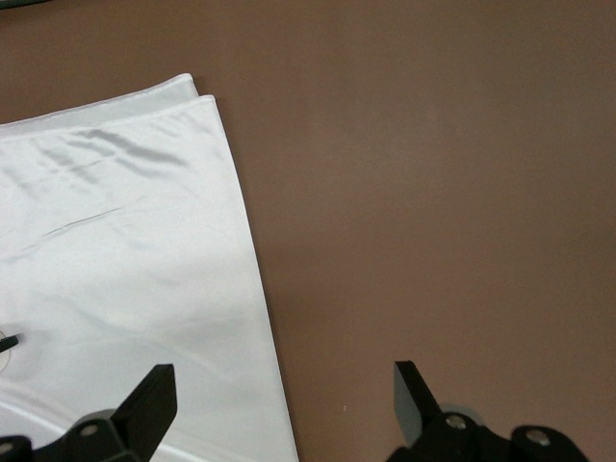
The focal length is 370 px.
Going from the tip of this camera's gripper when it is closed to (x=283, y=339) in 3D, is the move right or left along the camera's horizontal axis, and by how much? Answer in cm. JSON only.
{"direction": "left", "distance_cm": 3.2}

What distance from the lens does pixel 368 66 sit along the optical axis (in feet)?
1.83

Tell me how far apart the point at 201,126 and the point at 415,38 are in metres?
0.35

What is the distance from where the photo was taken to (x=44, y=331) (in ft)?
1.96

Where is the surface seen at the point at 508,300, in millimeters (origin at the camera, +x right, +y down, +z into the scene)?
(315, 109, 588)

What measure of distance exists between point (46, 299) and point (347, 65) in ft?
1.97

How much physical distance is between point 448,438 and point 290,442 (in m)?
0.59

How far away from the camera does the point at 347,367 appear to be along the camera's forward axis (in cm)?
60.1

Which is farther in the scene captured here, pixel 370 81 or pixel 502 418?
pixel 502 418

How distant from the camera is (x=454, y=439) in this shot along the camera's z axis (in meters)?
0.10

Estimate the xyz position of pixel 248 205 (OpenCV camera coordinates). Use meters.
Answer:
(-0.095, -0.042, 0.578)

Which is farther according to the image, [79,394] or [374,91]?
[79,394]

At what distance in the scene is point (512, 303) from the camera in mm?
588

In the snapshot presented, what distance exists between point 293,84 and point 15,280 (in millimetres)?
537

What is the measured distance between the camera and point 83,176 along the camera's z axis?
1.880ft

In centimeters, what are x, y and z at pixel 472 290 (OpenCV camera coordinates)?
(25.6, 9.1, 58.7)

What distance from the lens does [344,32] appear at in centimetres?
55.2

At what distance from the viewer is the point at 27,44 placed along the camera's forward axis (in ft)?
1.83

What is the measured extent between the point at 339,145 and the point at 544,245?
357 millimetres

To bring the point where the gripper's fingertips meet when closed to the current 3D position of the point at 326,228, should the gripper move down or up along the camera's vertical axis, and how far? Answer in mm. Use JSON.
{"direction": "up", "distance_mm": 66}

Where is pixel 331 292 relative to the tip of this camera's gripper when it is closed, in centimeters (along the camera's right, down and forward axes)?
(4.4, 3.4, 42.6)

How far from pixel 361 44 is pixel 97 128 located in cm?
42.0

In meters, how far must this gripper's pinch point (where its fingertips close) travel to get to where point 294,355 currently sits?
0.46

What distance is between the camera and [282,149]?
0.57 meters

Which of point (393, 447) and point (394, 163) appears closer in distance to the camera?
point (394, 163)
